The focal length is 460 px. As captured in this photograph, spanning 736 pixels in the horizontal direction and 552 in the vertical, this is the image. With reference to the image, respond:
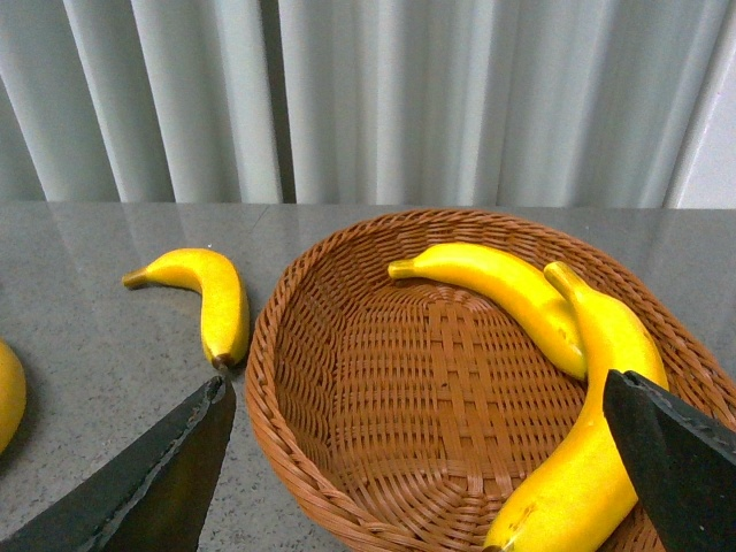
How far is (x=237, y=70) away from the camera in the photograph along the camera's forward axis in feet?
1.85

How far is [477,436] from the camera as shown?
0.27 meters

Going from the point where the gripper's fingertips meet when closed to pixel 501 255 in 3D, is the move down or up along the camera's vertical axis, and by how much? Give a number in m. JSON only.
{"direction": "up", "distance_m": 0.044}

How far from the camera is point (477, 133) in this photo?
0.59m

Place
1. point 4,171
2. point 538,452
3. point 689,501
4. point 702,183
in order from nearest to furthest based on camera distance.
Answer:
point 689,501 < point 538,452 < point 702,183 < point 4,171

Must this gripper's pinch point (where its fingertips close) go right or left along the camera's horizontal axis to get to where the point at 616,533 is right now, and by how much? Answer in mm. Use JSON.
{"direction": "right", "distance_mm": 103}

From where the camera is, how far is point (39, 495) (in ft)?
0.83

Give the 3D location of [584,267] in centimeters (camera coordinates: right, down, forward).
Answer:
(17.1, -1.1, 36.0)

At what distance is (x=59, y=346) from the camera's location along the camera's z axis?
1.208 ft

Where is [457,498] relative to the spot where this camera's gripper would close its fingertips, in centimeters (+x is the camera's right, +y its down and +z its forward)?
(3.8, 9.1, 13.7)

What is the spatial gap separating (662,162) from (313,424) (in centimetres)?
59.4

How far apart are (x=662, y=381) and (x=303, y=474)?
7.61 inches

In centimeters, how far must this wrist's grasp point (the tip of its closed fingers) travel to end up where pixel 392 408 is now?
20.0

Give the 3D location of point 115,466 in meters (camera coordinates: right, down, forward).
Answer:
(-0.039, 0.028, 0.070)

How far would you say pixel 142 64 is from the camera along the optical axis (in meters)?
0.59

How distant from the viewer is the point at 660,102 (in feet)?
1.87

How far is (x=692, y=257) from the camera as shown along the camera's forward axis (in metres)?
0.49

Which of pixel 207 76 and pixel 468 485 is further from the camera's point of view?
pixel 207 76

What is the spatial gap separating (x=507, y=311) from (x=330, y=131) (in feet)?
1.23

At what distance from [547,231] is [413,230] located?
0.12 meters

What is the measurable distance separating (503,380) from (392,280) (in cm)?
14.4

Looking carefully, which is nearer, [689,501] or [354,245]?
[689,501]

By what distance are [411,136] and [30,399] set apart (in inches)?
19.57

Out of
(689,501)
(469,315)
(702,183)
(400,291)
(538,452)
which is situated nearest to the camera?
(689,501)

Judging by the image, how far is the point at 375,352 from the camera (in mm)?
340

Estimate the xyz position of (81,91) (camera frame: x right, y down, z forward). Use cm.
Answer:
(-38.5, -25.4, 60.6)

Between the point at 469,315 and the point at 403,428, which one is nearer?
the point at 403,428
